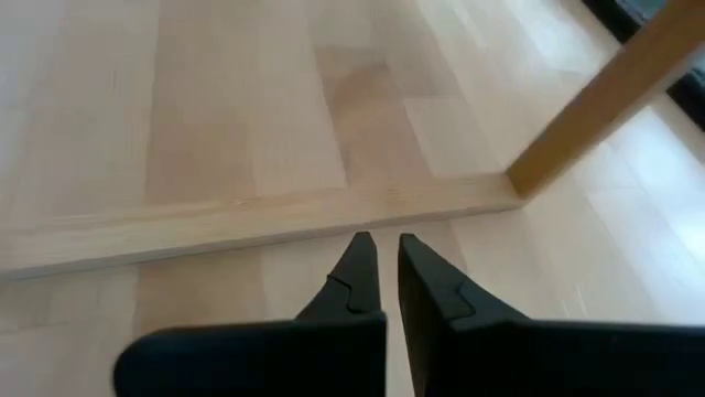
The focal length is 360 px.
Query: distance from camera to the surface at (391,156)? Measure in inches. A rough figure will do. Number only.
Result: 8
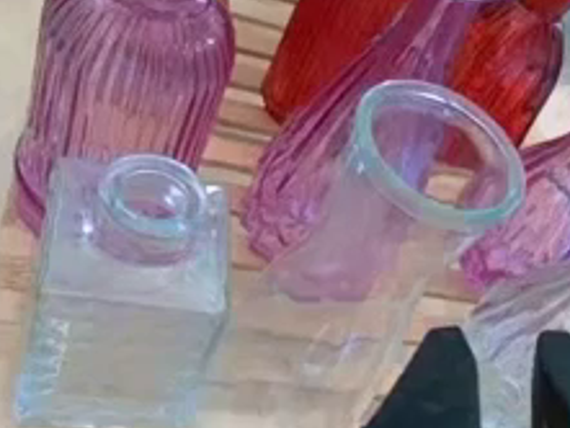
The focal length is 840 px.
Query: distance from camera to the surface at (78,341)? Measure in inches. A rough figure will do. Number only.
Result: 10
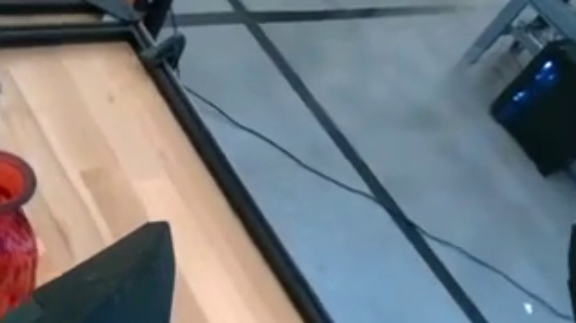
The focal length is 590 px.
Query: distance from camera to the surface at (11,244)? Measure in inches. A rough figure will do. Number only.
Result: 12
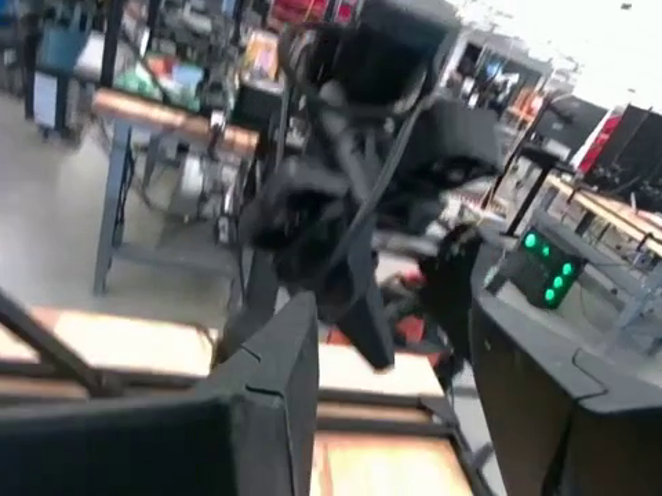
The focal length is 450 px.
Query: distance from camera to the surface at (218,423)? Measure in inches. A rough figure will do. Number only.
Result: 2
